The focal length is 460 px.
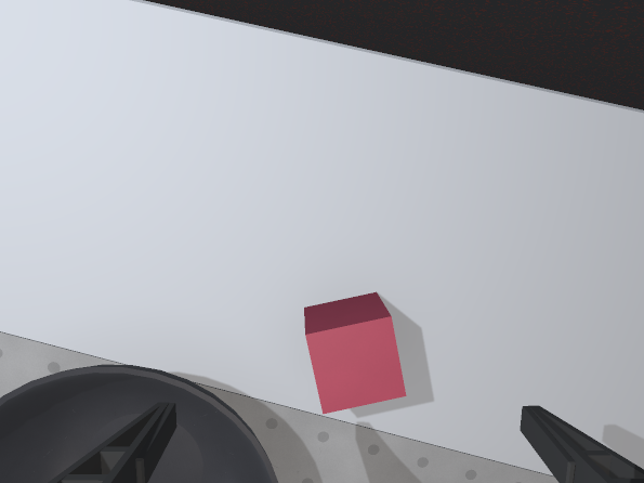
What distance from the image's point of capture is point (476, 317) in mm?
284

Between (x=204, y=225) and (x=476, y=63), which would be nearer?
(x=204, y=225)

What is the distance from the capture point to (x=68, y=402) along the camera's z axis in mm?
262

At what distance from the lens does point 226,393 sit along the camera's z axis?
0.283m

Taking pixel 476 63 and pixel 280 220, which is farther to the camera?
pixel 476 63

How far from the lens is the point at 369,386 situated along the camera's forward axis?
240 mm

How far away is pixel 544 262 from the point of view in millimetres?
281

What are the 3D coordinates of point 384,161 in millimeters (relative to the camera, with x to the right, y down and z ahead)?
(36, -46, 265)

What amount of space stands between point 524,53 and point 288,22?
14.21 inches

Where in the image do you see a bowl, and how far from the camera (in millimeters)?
(96,410), 275 millimeters

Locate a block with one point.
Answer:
[353, 352]

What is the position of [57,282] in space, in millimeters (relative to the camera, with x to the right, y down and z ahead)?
(-153, 24, 267)

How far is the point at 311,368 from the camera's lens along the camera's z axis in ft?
0.933

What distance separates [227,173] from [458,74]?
0.142 meters

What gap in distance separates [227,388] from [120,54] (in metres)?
0.201

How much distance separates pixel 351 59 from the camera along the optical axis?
0.255 meters

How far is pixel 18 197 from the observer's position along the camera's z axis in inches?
10.16

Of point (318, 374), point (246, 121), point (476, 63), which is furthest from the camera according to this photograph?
point (476, 63)

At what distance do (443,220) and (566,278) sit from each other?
3.40 inches
